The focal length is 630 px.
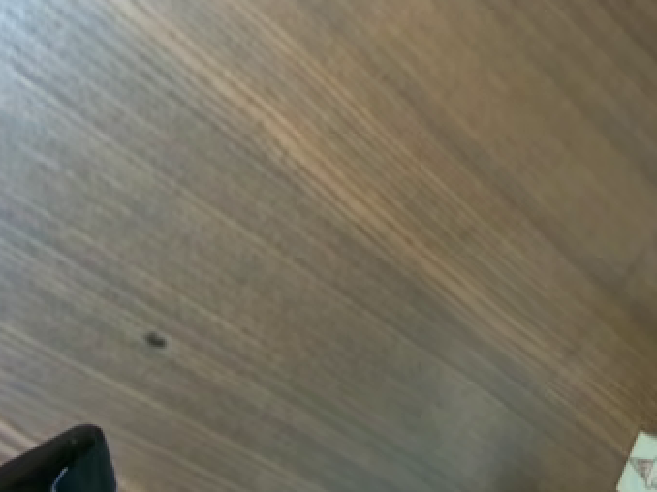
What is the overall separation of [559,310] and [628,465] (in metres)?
0.086

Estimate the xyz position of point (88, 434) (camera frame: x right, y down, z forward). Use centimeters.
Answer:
(-3.4, 2.7, 9.6)

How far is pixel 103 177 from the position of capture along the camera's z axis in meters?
0.217

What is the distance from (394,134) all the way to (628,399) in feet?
0.543

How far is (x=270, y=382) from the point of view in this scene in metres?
0.237

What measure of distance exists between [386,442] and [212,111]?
0.142 m

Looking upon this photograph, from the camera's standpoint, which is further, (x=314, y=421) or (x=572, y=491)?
(x=572, y=491)

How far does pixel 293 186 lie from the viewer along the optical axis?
231mm

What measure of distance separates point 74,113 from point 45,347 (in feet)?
0.251

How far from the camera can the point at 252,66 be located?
224mm

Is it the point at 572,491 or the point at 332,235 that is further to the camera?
the point at 572,491

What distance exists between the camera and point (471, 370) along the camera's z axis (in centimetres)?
25.5

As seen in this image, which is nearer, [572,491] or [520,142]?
[520,142]

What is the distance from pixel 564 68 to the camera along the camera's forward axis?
250 millimetres

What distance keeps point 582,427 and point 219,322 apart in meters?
0.166

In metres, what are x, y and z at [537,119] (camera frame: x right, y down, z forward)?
(0.086, -0.053, 0.250)

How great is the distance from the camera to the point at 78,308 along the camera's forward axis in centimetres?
22.0

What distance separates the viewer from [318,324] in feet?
0.784

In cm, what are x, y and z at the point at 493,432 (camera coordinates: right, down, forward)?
(7.0, 7.9, 26.1)

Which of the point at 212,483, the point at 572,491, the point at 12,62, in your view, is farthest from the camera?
the point at 572,491

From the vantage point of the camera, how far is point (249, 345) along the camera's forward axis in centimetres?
23.4

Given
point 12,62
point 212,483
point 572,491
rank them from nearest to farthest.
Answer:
point 12,62 → point 212,483 → point 572,491

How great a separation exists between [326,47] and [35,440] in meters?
0.165
